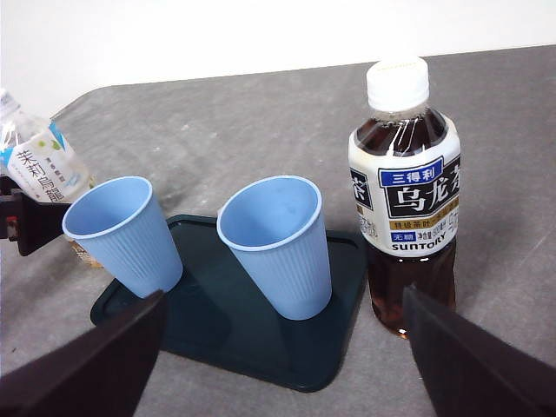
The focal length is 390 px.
### What is the vector from the point where the gripper's fingertips close together to the cups? Camera axes: x right, y down, z forward. Unit: centimeters.
(-13.4, -0.6, 20.6)

